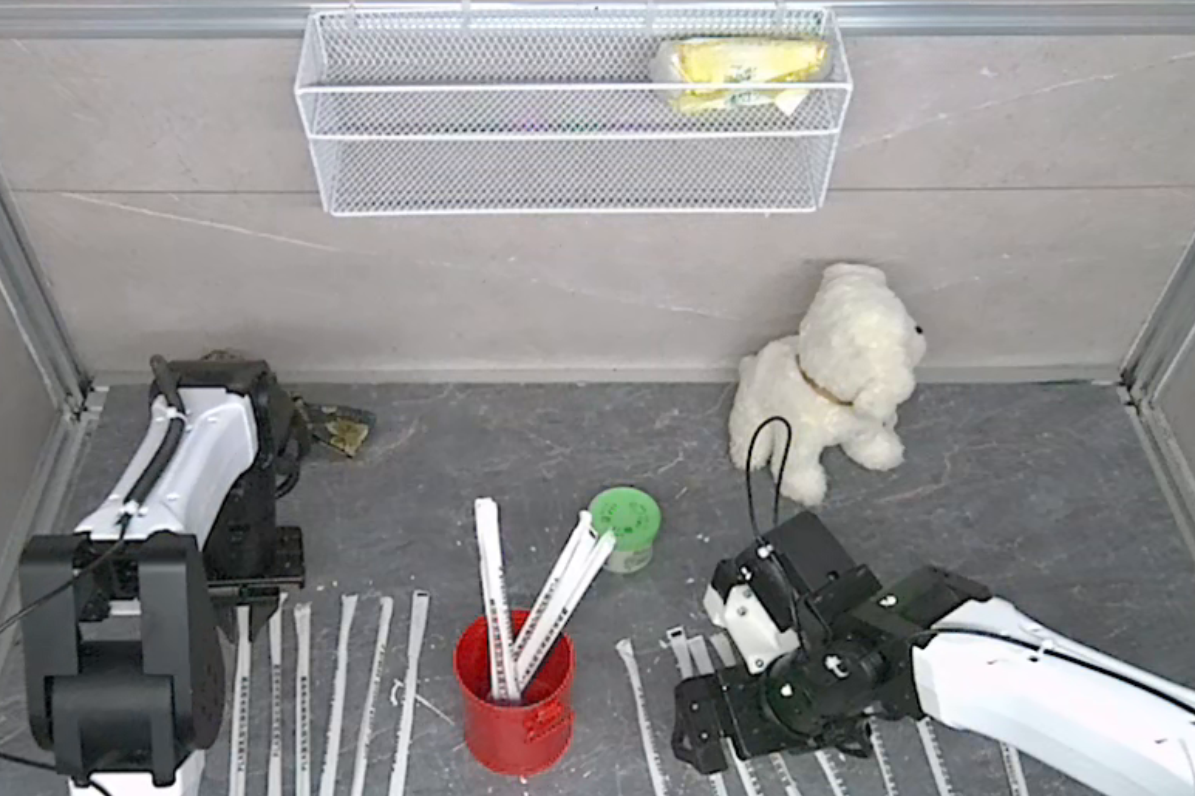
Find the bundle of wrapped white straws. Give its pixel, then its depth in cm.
(512, 654), 91.1 cm
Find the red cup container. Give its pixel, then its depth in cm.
(517, 738), 88.5 cm
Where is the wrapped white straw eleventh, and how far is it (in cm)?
(333, 733), 96.2 cm
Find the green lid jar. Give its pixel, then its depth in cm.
(633, 513), 105.3 cm
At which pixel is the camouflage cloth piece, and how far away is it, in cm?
(347, 432), 116.5 cm
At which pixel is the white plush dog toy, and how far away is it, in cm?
(838, 380), 101.7 cm
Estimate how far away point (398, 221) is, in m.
1.133
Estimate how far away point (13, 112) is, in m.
1.018
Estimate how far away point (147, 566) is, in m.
0.609
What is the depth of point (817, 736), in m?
0.771
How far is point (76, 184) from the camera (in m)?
1.082
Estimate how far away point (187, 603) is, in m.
0.608
